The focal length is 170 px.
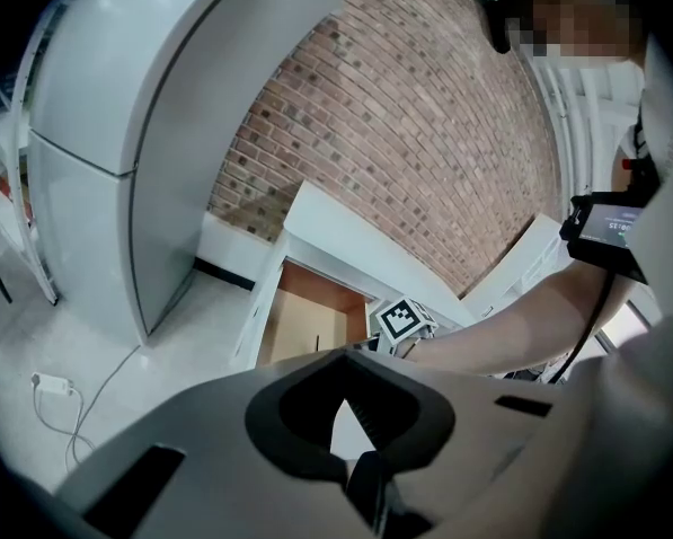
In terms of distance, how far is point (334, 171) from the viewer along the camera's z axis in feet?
2.521

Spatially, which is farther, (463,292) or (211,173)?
(463,292)

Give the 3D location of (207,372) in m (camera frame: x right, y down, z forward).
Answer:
(-0.577, 0.462, 0.596)

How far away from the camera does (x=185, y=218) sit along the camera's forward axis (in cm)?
53.9

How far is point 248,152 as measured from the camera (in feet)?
2.137

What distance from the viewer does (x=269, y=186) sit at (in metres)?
0.762

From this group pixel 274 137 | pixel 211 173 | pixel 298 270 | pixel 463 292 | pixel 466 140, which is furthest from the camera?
pixel 463 292

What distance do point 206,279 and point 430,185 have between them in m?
1.422

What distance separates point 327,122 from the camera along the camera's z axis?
627mm

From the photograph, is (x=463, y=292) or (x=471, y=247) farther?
(x=463, y=292)

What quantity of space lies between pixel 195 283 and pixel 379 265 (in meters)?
0.995

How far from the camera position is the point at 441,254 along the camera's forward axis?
3.873 feet

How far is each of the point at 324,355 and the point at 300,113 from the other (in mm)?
900

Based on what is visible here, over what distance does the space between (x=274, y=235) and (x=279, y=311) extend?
22.94 inches

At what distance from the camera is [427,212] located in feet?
3.152

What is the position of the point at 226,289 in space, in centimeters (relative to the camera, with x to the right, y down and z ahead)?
(-65.9, 11.9, 92.2)

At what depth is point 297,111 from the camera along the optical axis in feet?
1.899

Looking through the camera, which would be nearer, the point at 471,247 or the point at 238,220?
the point at 238,220

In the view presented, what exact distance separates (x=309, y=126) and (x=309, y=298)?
73.7 centimetres

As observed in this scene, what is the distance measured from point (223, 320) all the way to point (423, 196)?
1.317 m

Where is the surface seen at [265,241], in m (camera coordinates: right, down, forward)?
(-0.403, -0.156, 0.925)

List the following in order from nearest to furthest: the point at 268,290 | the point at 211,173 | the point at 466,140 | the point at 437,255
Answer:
the point at 268,290 < the point at 211,173 < the point at 466,140 < the point at 437,255

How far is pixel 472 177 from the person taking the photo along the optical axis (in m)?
0.841
